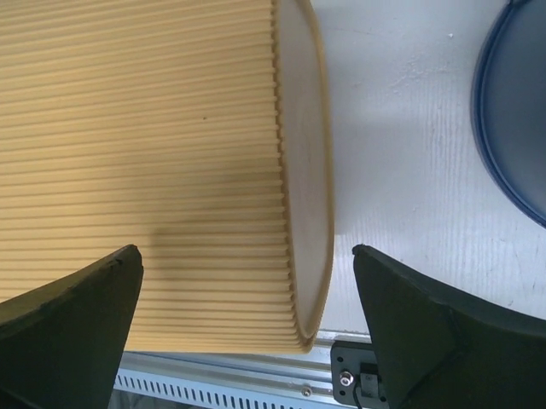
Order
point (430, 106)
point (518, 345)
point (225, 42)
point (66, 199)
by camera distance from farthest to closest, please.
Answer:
point (430, 106) → point (66, 199) → point (225, 42) → point (518, 345)

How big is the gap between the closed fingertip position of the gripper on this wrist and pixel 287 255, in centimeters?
1.7

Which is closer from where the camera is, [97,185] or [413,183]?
[97,185]

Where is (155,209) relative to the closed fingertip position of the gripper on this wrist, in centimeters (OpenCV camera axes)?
(-3.9, -1.5, 0.4)

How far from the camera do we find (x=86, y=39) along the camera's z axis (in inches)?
5.75

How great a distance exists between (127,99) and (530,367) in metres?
0.150

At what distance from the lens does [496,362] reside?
6.5 centimetres

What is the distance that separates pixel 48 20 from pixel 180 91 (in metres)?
0.066

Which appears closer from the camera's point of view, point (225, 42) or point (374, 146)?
point (225, 42)

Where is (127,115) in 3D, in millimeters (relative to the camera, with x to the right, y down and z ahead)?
(-60, -37, 148)

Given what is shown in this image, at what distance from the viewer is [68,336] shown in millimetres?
85

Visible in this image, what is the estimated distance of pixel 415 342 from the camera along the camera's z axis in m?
0.096

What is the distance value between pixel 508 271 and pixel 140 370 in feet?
1.429

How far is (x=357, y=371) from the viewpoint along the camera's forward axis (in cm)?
37.7

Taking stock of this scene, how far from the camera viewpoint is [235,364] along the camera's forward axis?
42.4cm

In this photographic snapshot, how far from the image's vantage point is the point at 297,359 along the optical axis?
0.400 m

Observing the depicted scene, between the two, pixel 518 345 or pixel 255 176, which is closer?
pixel 518 345

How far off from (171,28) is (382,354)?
5.53 inches

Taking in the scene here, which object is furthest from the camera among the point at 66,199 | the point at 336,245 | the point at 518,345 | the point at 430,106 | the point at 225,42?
the point at 336,245

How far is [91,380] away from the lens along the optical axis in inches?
3.87

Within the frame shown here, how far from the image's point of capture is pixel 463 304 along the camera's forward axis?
3.37 inches

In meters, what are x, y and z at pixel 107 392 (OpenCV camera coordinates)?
(-0.051, 0.059, 0.110)

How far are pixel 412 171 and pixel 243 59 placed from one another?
0.223 meters

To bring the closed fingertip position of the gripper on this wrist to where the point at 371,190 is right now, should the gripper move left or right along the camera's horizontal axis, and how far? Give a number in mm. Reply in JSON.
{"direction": "right", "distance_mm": 97}

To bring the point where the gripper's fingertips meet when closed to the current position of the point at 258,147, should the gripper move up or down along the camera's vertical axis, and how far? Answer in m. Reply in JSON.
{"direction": "up", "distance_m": 0.039}

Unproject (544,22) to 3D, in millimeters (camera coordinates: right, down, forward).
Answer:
(158, -106, 223)

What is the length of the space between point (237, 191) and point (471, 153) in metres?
0.235
